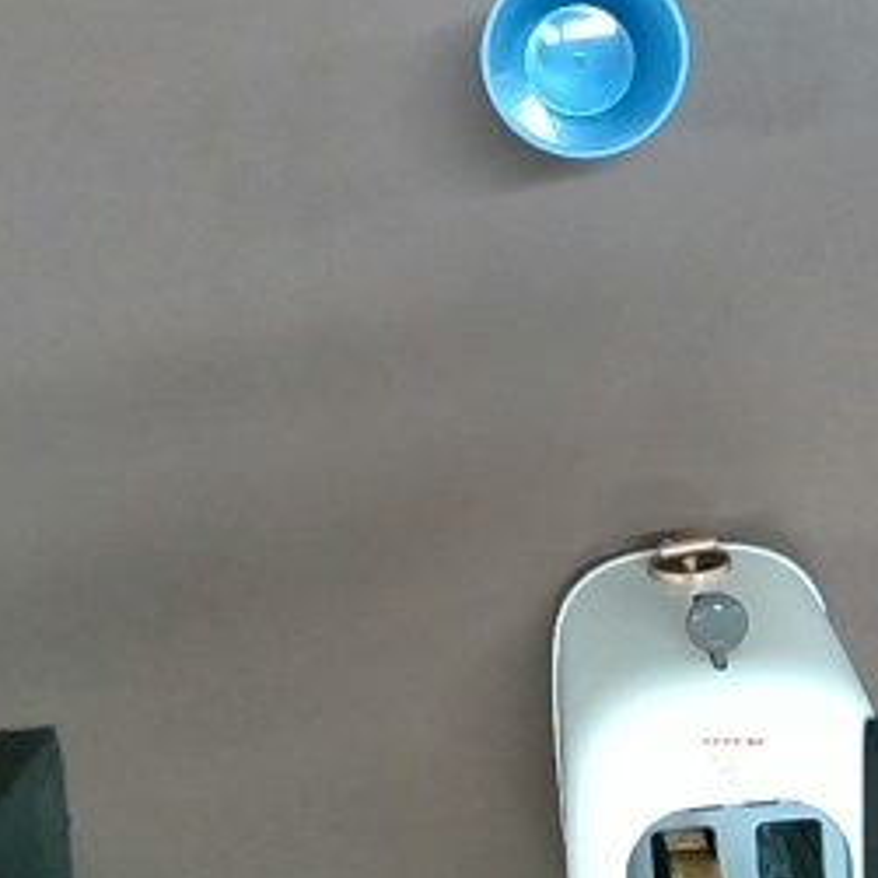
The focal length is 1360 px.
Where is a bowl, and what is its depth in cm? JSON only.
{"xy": [589, 47], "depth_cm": 60.6}
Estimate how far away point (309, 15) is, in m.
0.643
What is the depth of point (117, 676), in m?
0.687
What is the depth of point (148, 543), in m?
0.678
